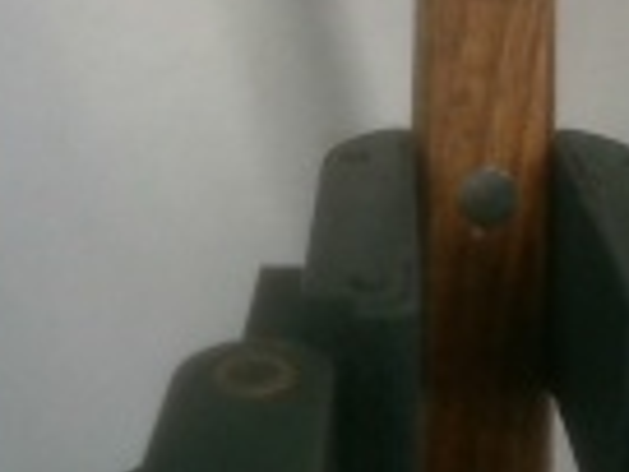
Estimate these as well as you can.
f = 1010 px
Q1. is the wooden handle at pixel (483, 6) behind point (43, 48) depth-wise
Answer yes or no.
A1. No.

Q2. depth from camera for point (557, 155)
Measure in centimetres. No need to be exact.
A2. 9

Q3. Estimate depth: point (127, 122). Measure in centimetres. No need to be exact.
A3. 15

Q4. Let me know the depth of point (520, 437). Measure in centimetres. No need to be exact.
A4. 9

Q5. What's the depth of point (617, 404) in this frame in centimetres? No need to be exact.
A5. 7

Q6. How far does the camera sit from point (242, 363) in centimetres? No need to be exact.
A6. 7

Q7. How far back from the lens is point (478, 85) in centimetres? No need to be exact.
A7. 8

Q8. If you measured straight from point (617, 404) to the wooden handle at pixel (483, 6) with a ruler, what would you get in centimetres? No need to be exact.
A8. 3

